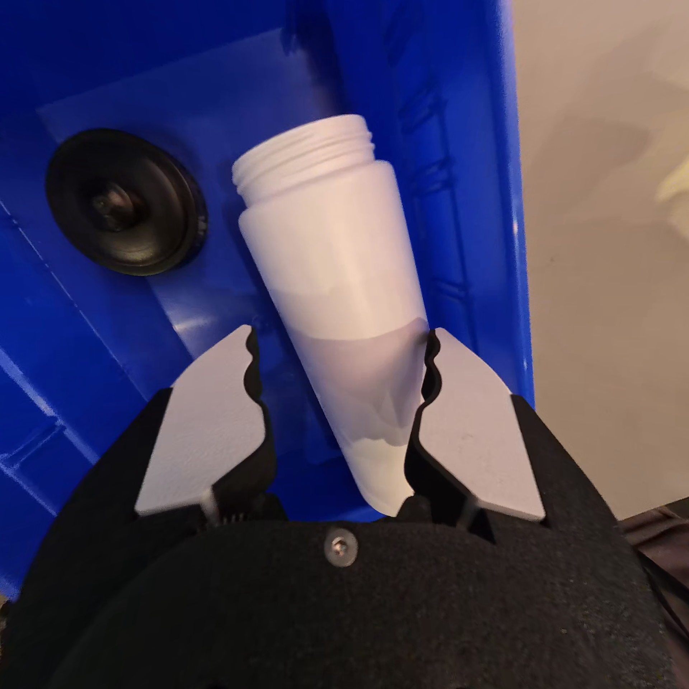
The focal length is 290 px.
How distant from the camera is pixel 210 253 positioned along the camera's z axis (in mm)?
168

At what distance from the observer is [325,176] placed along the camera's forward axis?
97 millimetres

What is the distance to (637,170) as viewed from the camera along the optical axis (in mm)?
190

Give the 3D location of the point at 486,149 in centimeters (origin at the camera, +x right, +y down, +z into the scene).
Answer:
(4.2, -5.8, 8.5)

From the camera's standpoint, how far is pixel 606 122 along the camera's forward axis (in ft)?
0.580

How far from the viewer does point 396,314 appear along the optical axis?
0.395 ft

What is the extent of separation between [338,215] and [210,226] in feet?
0.324

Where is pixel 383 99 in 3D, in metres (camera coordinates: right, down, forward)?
(0.016, -0.103, 0.122)

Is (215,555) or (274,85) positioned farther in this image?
(274,85)

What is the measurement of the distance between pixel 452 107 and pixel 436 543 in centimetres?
11.8

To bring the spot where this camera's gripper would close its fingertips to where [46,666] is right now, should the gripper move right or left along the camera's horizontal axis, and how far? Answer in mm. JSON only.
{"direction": "left", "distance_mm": 40}

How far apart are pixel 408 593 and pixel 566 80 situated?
9.97 inches

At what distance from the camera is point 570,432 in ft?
0.893

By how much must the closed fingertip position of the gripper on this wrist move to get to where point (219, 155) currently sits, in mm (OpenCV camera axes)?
(-65, -91, 7)

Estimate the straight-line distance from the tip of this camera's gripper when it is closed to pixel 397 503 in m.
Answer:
0.108

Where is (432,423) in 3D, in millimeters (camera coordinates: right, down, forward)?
(24, 21, 78)

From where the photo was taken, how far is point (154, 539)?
5.3cm

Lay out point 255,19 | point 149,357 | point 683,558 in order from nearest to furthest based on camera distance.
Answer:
point 255,19 → point 149,357 → point 683,558

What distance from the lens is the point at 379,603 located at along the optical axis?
0.142ft

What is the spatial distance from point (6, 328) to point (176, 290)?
7.1cm

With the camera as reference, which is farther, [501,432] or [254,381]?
[254,381]

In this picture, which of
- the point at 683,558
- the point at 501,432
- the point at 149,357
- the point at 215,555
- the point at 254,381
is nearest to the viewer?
the point at 215,555

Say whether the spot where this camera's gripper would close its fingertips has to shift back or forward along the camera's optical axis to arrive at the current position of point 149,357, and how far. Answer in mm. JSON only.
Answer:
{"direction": "forward", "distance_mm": 40}

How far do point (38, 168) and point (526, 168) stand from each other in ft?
0.876

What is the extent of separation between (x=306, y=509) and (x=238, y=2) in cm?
27.7

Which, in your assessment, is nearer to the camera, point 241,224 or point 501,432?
point 501,432

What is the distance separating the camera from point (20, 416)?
0.125 metres
